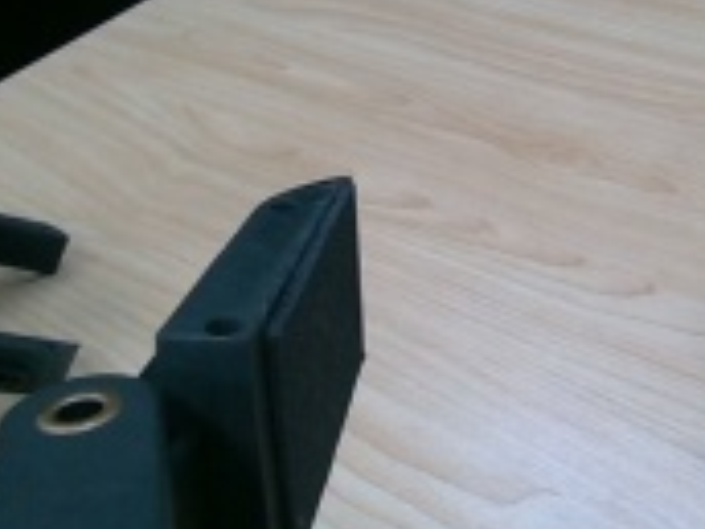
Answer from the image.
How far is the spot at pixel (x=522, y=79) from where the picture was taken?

0.469 m

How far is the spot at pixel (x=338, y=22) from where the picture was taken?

0.572 m

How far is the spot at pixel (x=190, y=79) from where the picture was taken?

0.560 m

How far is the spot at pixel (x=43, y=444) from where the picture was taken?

0.067 m

